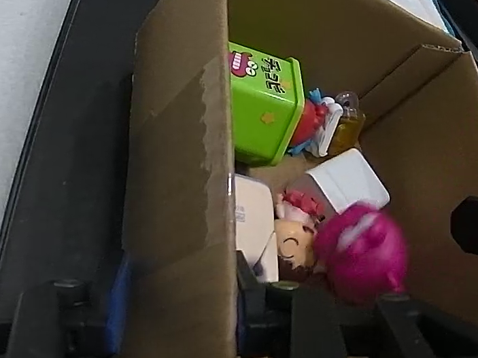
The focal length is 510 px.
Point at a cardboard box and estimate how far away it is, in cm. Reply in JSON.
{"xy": [430, 135], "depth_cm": 24.4}
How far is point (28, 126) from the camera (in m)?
0.216
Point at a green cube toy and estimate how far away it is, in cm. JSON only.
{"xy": [268, 86], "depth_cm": 21.0}
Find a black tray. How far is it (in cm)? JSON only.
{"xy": [64, 209], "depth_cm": 20.3}
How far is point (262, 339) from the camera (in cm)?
9.9
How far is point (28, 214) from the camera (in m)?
0.194
